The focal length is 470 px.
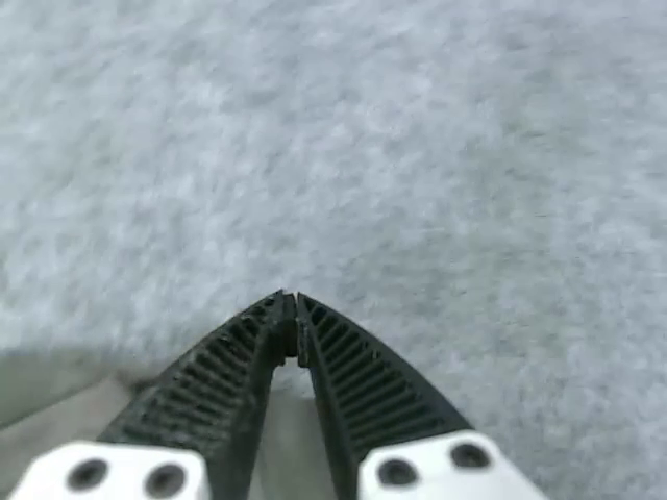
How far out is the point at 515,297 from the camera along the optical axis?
186 millimetres

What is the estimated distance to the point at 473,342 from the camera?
0.182 meters

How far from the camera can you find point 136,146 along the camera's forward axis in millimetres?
172

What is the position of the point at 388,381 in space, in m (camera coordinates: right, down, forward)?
(0.013, 0.029, 0.098)

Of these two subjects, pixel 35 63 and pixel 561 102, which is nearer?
pixel 35 63

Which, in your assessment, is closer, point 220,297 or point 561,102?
point 220,297

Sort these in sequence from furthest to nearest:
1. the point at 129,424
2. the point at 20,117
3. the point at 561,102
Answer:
the point at 561,102 → the point at 20,117 → the point at 129,424

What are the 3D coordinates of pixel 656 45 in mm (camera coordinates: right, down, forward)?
(146, -88, 209)

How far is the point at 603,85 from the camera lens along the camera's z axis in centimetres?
20.3

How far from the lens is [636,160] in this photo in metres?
0.203

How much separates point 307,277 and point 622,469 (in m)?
0.146

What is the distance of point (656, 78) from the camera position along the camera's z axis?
20.8 centimetres

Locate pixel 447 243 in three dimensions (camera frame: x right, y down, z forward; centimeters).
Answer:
(4.7, 0.0, 18.5)

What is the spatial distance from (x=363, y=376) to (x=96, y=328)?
109 millimetres

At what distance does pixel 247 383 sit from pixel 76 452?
0.032 meters

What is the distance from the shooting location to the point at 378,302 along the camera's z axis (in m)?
0.178

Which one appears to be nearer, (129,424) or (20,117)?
(129,424)

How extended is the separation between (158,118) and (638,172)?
19.7 cm

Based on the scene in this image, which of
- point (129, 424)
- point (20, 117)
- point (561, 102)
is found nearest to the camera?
point (129, 424)

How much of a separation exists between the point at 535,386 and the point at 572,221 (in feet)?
0.224

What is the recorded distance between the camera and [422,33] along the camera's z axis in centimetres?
19.3

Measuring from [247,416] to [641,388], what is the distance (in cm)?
17.4

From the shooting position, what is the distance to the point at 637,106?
0.673 ft
